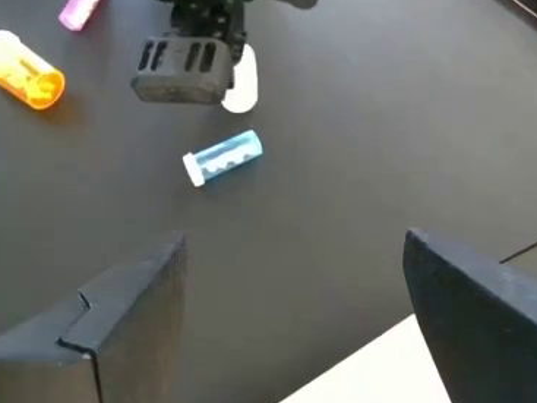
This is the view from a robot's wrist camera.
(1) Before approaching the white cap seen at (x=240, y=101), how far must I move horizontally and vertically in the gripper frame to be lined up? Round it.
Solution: Go 3 cm to the left and 3 cm down.
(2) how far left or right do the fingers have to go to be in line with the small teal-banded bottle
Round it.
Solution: I'd say 5 cm to the left.
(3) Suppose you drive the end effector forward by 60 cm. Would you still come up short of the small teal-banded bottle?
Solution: Nope
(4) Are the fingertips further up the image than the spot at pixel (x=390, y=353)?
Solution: Yep.
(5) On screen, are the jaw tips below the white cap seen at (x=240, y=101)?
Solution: Yep.
